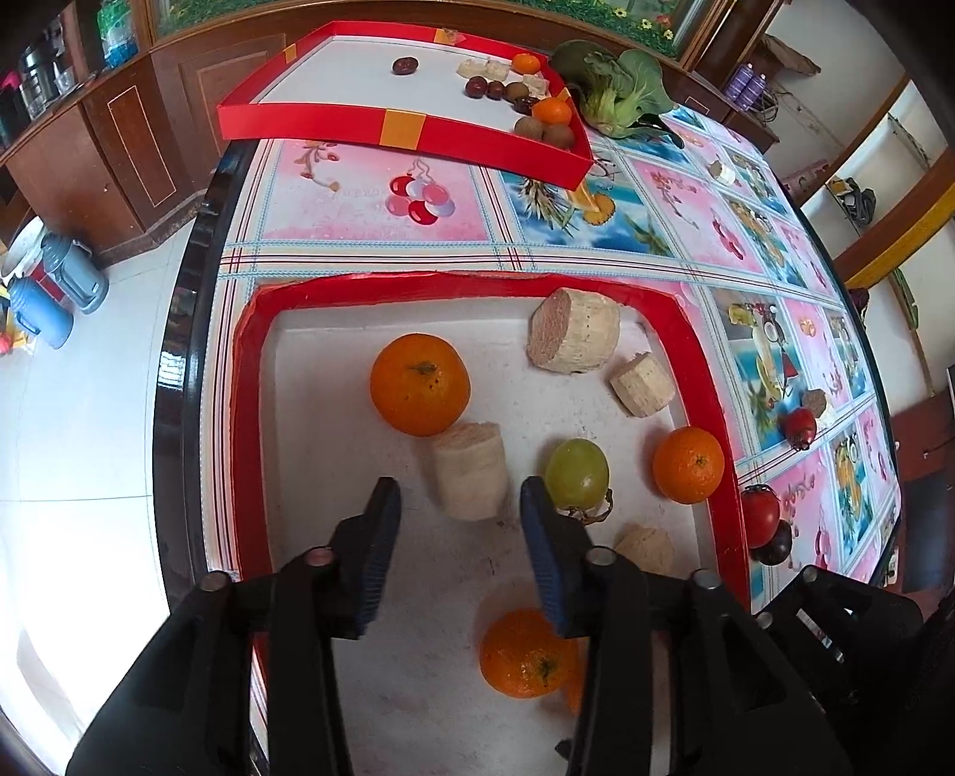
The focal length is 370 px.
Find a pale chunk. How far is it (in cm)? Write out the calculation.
Pixel: (470, 472)
Edges: (462, 423), (478, 520)
Apparent size = √((478 − 462)² + (520 − 423)²) = 98 px
Real size ≈ 3.6 cm
Depth = focal length × real size ÷ apparent size = 370 × 3.6 ÷ 98 = 13.6 cm
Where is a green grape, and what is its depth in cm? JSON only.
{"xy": [576, 473], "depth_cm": 12.6}
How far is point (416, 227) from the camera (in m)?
0.187
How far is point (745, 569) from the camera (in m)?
0.125
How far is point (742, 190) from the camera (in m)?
0.333
